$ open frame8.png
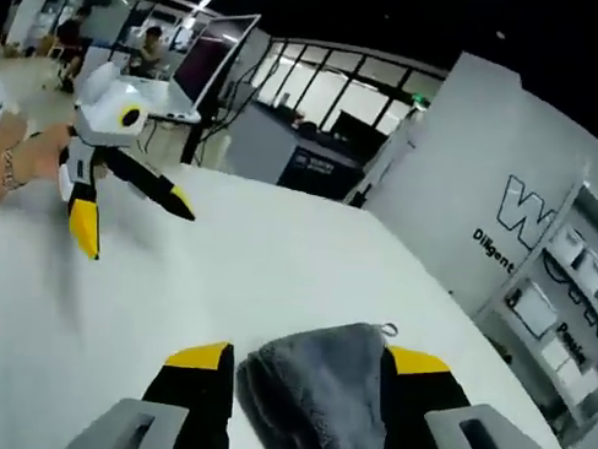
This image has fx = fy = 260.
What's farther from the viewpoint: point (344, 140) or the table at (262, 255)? Point (344, 140) sits farther back.
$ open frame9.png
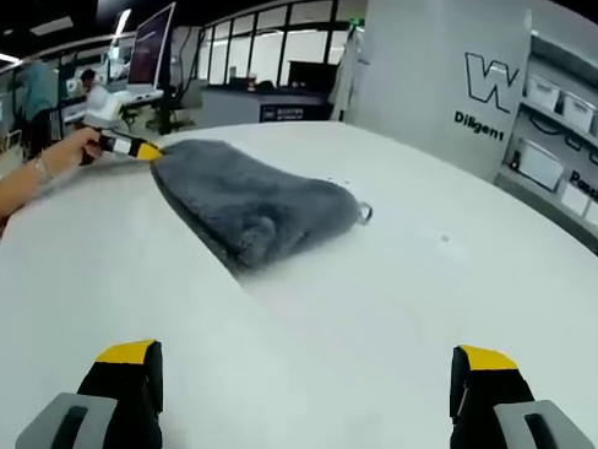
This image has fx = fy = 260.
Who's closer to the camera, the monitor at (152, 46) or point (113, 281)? Point (113, 281) is nearer.
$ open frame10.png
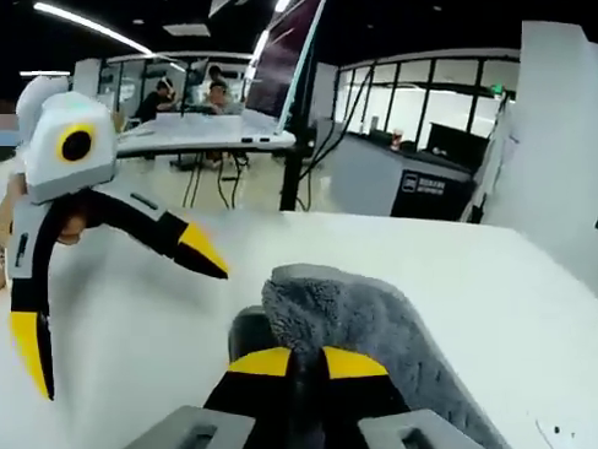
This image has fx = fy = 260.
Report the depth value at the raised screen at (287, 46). The depth is 34.8 centimeters.
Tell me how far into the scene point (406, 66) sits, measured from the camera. Somewhere near 393.7 centimeters.
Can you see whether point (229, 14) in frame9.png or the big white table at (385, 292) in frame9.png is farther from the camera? point (229, 14) in frame9.png
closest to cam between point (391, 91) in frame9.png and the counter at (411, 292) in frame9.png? That would be the counter at (411, 292) in frame9.png.
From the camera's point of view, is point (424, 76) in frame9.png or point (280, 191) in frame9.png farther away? Looks like point (424, 76) in frame9.png.
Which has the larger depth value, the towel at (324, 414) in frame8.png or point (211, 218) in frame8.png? Looks like point (211, 218) in frame8.png.
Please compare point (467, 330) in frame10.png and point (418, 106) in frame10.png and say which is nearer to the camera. The closer one is point (467, 330) in frame10.png.
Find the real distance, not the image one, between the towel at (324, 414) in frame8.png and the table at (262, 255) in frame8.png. Straight line: 30.9 centimeters.
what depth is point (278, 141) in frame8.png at Around 224.8 centimeters.
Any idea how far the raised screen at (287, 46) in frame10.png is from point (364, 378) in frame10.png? Straight line: 43.8 centimeters.
